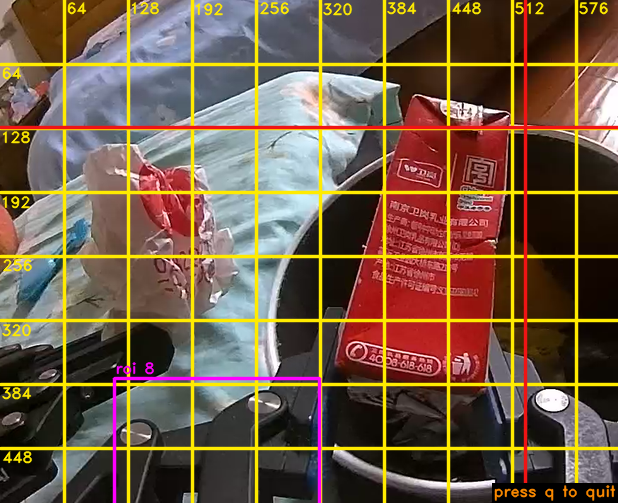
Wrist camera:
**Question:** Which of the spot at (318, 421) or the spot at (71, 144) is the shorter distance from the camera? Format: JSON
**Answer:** {"value": "spot at (318, 421)"}

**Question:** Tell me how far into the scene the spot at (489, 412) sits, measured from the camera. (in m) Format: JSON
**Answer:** {"value_m": 0.077}

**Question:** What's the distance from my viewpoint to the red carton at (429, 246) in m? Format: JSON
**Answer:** {"value_m": 0.097}

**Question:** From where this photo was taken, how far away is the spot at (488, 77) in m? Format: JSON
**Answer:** {"value_m": 0.940}

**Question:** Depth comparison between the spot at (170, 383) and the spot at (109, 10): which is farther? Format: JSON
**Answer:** {"value": "spot at (109, 10)"}

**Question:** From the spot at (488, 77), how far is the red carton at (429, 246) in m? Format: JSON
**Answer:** {"value_m": 1.026}

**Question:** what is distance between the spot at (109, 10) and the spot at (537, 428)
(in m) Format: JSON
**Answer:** {"value_m": 2.625}

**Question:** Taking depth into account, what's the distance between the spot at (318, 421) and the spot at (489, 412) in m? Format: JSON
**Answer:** {"value_m": 0.034}

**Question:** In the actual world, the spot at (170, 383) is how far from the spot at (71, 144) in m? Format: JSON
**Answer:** {"value_m": 0.508}

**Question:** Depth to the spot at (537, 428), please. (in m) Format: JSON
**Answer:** {"value_m": 0.070}

